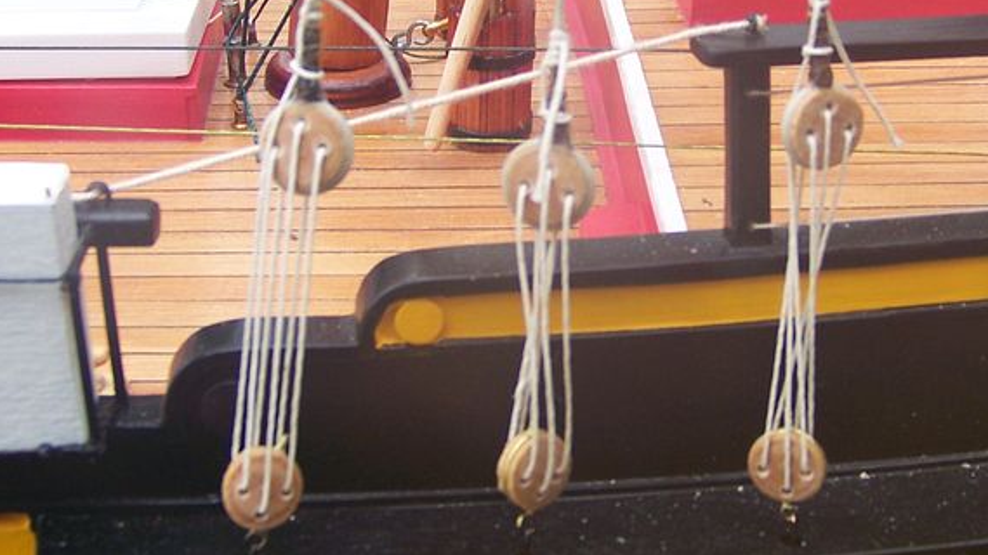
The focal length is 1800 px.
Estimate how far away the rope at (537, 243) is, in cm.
38.2
